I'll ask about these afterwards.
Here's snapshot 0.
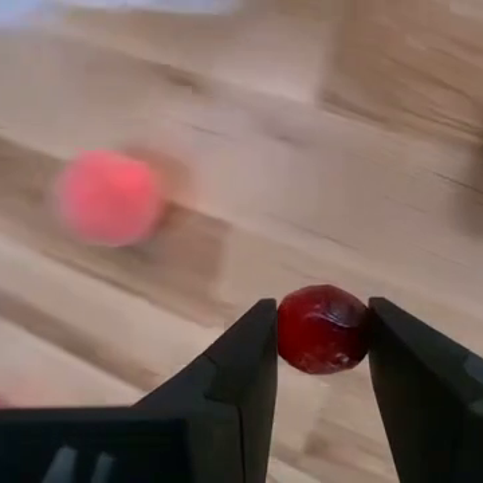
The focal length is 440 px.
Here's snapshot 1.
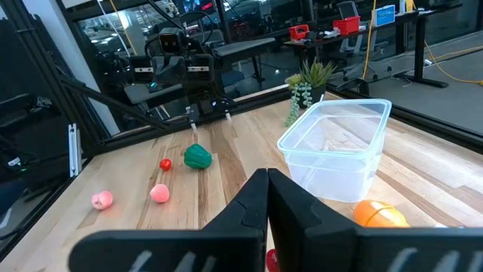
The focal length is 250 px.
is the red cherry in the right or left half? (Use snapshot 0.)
right

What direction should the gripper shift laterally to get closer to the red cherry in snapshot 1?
left

